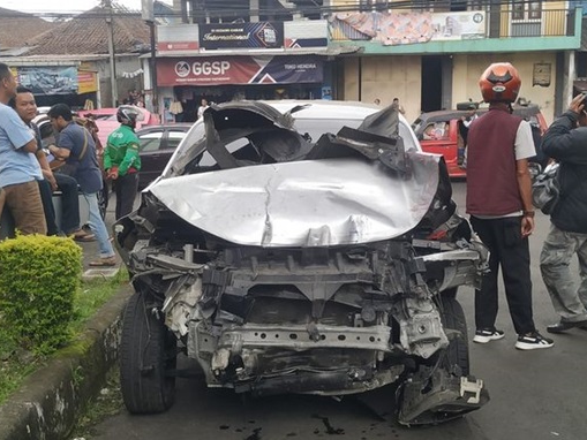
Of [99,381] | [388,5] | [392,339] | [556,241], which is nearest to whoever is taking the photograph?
[392,339]

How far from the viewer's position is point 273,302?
3.64 m

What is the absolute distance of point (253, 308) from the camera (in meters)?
3.62

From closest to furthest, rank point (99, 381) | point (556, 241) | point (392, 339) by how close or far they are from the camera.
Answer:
point (392, 339), point (99, 381), point (556, 241)

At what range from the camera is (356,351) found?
11.6 ft

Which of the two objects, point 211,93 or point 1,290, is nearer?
point 1,290

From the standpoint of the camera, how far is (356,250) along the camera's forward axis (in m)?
3.69

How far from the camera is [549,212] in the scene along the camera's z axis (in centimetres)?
548

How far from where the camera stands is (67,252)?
4.00m

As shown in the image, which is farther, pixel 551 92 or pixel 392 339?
pixel 551 92

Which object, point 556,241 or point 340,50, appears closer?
point 556,241

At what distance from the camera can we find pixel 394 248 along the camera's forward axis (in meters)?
3.69

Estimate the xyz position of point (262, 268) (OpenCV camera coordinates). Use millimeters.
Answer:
(-155, 244, 3590)

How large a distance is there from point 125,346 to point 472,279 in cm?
191

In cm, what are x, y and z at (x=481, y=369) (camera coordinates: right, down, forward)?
(125, 99, 479)

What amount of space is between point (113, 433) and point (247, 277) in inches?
46.3

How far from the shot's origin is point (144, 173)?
14692 mm

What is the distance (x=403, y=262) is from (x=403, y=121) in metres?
2.08

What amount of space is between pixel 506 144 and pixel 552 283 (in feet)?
4.09

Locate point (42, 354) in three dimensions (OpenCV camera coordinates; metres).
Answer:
(-1.43, 0.76, 4.10)

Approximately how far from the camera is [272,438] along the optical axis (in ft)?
12.3

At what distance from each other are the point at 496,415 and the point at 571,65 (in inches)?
1038

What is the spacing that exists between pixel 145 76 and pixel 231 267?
2438cm
